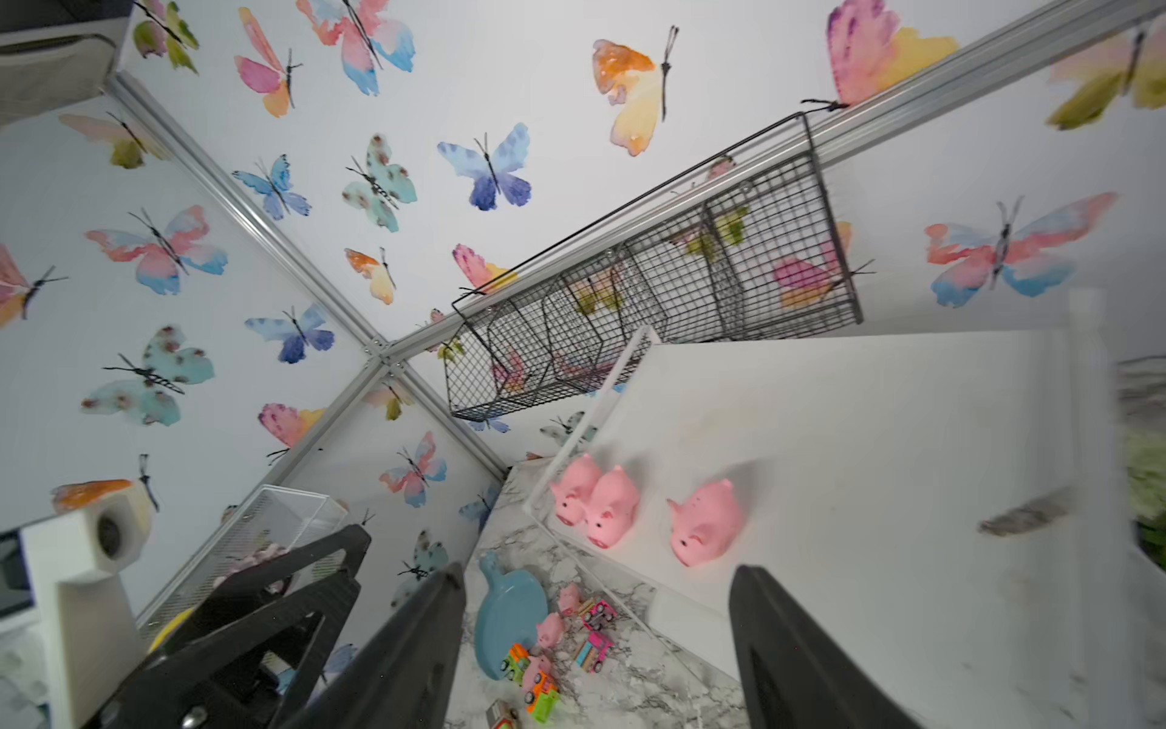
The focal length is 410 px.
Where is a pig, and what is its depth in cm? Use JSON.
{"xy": [710, 520], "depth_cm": 22.9}
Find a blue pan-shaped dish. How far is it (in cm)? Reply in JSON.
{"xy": [512, 611], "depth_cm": 70.5}
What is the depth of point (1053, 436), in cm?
18.5
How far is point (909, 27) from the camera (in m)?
0.354
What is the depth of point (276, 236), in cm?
74.0
